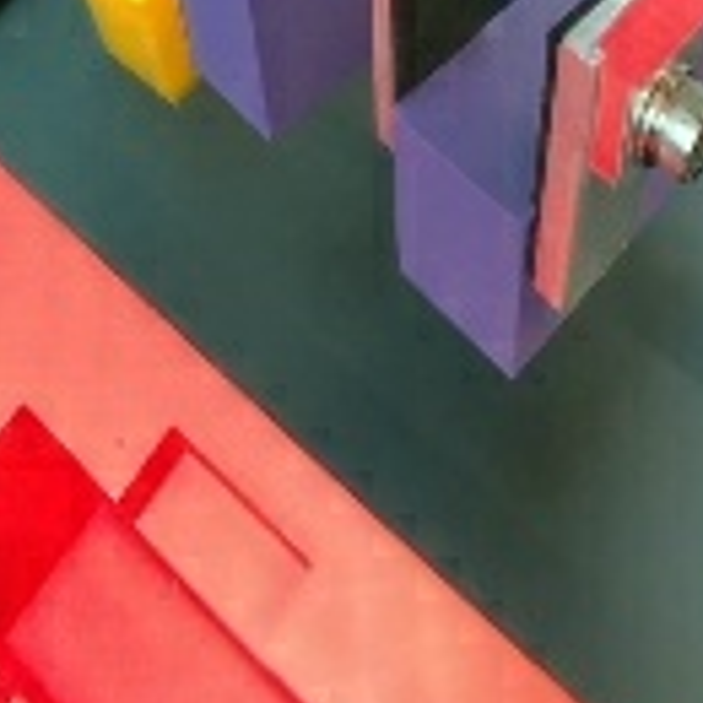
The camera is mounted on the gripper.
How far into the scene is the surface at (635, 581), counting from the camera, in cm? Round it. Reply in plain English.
The surface at (635, 581) sits 21 centimetres from the camera.

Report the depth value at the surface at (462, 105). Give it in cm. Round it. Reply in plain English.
The distance between the lens and the surface at (462, 105) is 16 centimetres.

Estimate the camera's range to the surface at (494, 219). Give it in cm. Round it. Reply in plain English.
The surface at (494, 219) sits 15 centimetres from the camera.

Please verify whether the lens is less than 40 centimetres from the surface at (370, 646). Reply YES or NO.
YES

